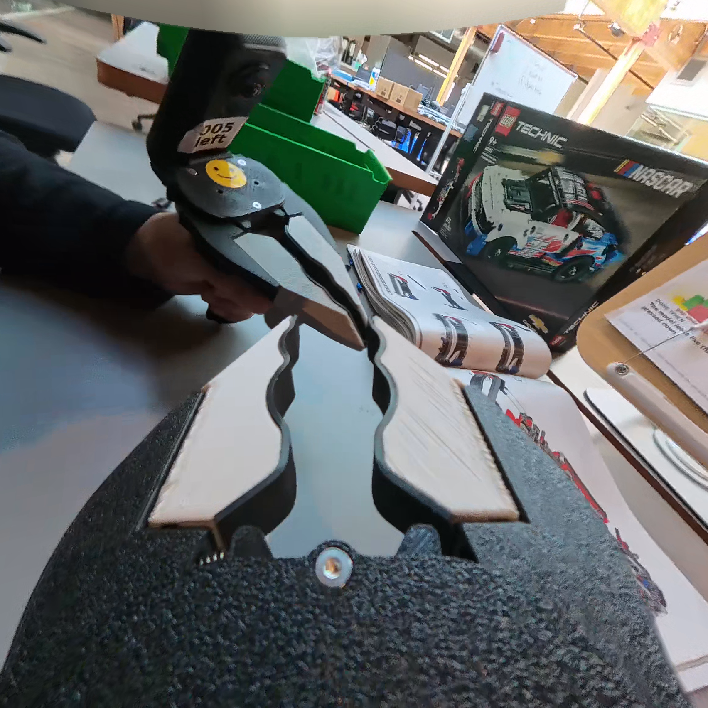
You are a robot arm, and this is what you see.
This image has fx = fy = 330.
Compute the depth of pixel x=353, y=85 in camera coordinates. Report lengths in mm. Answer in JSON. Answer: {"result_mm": 3444}
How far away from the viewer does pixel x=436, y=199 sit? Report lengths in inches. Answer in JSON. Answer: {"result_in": 30.6}
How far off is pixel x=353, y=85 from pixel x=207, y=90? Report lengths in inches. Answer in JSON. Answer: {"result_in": 165.5}
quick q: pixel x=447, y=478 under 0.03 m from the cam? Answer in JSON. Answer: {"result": false}
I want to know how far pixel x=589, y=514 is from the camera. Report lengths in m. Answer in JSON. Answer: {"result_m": 0.066}
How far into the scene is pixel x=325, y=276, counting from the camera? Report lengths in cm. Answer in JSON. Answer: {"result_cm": 22.1}
